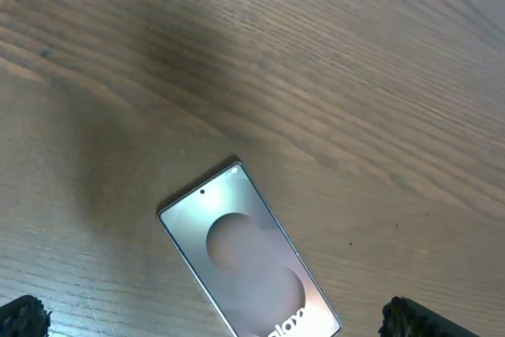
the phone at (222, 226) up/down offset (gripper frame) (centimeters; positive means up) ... -6.6
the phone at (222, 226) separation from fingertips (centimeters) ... 17.0
